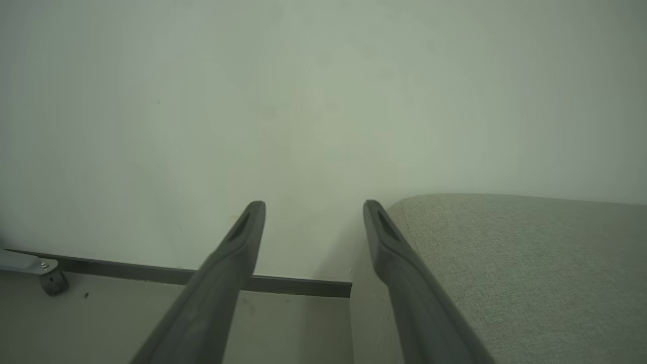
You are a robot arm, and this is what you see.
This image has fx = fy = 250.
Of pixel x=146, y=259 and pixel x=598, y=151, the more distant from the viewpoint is pixel x=146, y=259.
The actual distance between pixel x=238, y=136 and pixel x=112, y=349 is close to nineteen inches.
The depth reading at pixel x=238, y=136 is sixteen inches.
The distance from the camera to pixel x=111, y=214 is nineteen inches.
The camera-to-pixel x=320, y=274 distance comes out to twenty-two inches.
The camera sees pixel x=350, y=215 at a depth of eighteen inches.
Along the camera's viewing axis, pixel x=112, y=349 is eighteen inches out.
